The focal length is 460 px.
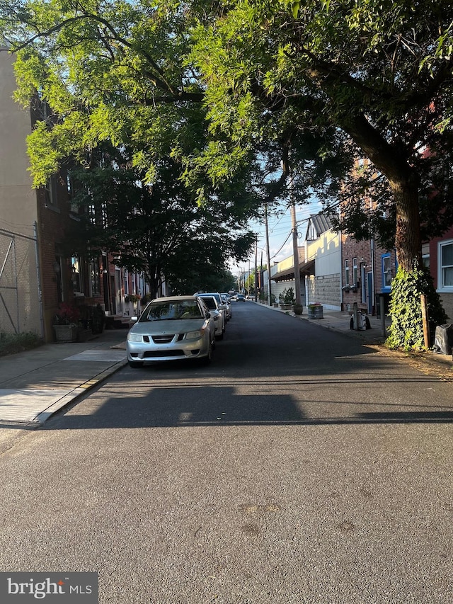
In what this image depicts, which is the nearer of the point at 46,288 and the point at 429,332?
the point at 429,332

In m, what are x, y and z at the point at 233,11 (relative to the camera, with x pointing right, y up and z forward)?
(0.11, 4.46, 7.02)

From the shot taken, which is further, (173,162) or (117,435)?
(173,162)

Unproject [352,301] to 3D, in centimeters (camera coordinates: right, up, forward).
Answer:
(791, 4, 2877)

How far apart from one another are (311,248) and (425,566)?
132 feet

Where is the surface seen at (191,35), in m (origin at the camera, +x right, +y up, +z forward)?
(-0.70, 5.32, 9.13)

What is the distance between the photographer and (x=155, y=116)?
10.4 meters

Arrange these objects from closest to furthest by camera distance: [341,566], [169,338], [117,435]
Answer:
[341,566], [117,435], [169,338]

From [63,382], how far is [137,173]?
28.4 feet

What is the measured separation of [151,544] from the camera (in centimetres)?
301

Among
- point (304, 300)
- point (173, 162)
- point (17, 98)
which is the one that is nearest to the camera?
point (17, 98)

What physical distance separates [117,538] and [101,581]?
446mm

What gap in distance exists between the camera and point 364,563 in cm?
273

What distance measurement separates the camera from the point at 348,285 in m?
28.6

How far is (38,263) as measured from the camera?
46.5 ft

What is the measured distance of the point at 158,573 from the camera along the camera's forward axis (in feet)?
8.87

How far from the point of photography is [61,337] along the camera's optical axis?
14711 millimetres

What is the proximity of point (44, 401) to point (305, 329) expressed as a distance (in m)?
13.5

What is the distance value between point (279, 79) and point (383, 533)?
666 cm

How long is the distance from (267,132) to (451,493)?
22.7ft

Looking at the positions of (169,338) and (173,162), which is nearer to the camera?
(169,338)

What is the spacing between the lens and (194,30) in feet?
26.7

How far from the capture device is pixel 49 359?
1106 centimetres
